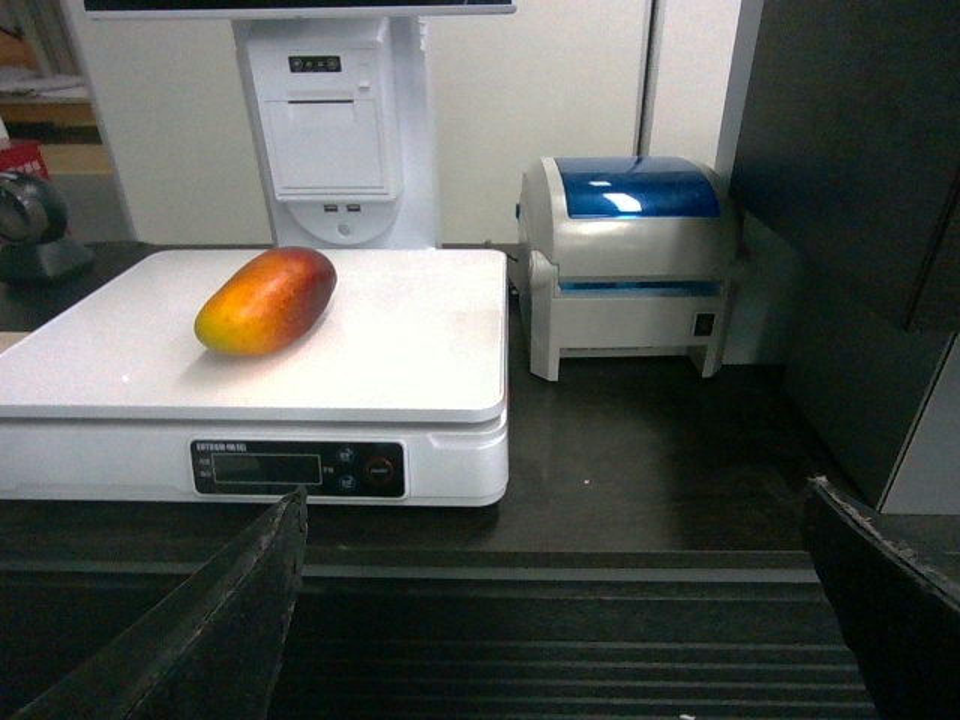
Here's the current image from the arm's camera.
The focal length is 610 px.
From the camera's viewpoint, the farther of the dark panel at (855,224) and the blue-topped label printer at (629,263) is the blue-topped label printer.
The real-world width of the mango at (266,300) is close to 6 cm.
